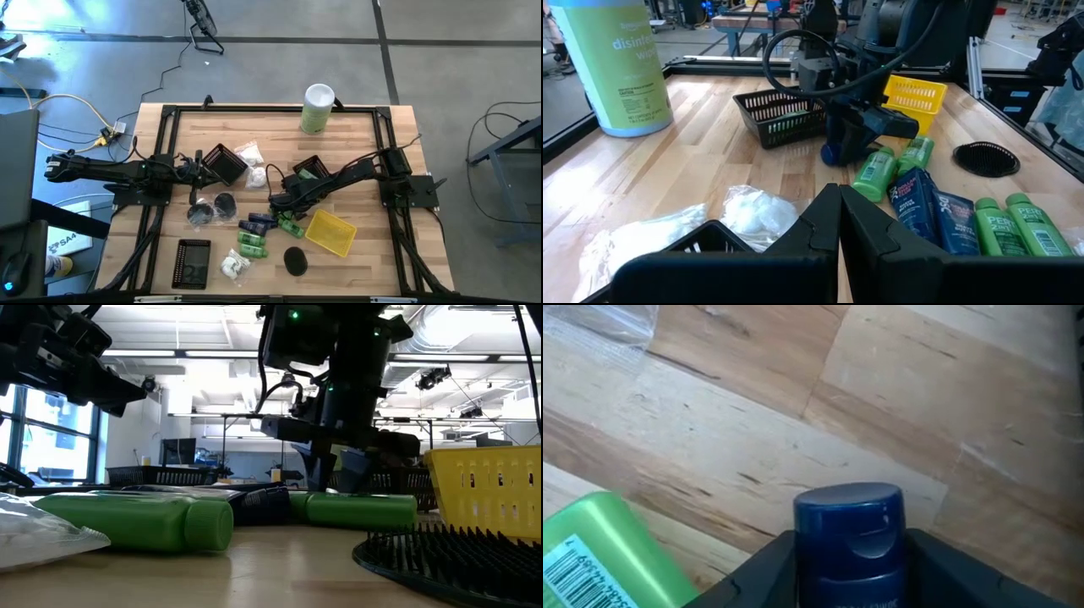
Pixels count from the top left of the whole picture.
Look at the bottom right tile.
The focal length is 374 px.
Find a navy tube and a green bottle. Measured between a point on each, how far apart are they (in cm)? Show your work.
Navy tube: at (851, 572), depth ≈ 8.7 cm
Green bottle: at (591, 563), depth ≈ 9.4 cm
Gap across the image ≈ 6.5 cm
Depth gap = 9.4 - 8.7 = 0.7 cm
Total distance = √(gap across the image² + depth gap²) = √(6.5² + 0.7²) = 6.5 cm
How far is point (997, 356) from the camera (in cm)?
11.1
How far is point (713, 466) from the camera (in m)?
0.12
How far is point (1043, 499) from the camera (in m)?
0.11
